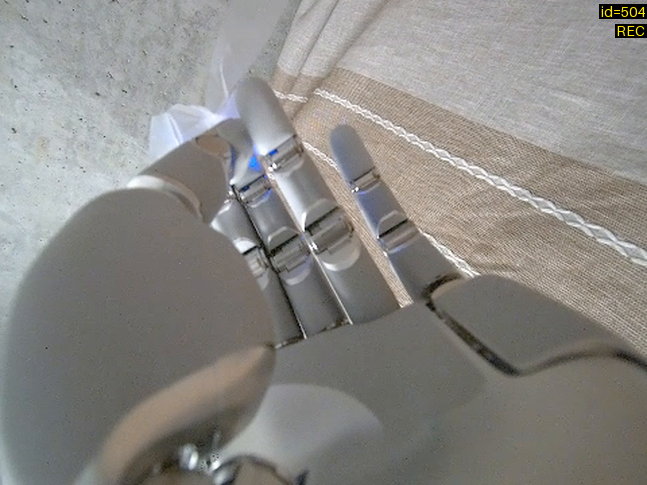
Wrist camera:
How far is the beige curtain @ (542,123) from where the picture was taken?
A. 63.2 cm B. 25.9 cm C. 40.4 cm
C.
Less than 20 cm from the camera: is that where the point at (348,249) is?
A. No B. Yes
B.
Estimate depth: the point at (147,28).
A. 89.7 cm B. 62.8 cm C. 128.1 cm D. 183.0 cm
B.
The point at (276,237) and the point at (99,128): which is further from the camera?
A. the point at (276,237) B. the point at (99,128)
B.
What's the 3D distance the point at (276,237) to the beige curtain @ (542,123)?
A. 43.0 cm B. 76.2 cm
A.
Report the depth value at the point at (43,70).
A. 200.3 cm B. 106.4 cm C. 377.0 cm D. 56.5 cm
D.
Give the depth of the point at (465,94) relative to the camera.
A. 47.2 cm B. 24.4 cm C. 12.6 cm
A.
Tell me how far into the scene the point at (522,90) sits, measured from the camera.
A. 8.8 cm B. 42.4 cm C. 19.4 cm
B.
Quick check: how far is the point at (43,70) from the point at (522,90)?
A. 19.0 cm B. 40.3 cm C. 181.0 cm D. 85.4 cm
D.
